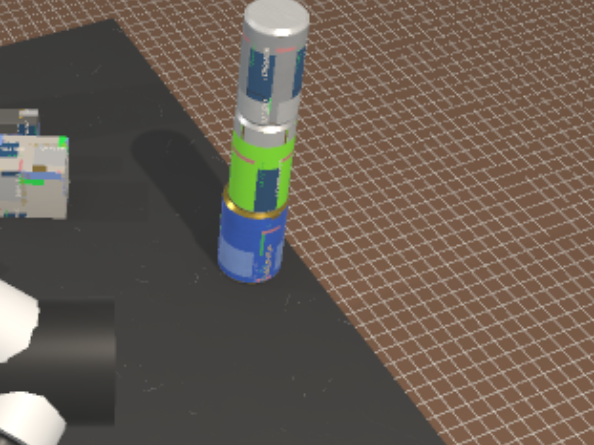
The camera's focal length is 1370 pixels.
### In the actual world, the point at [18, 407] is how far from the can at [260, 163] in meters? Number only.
0.48

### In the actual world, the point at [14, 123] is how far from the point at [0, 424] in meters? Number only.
0.65

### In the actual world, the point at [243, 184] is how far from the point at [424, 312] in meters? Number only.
1.26

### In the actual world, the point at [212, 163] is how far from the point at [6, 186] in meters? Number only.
0.28

